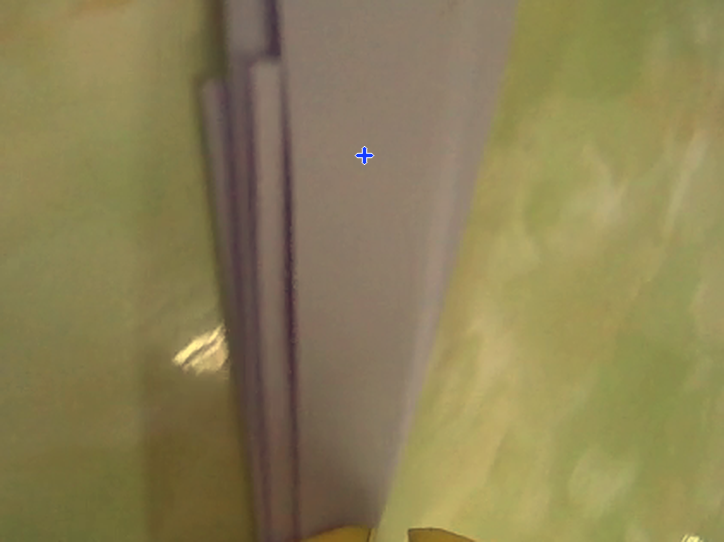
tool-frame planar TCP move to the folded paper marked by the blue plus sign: 0 cm to the left, then 5 cm up
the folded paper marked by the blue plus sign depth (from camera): 8 cm
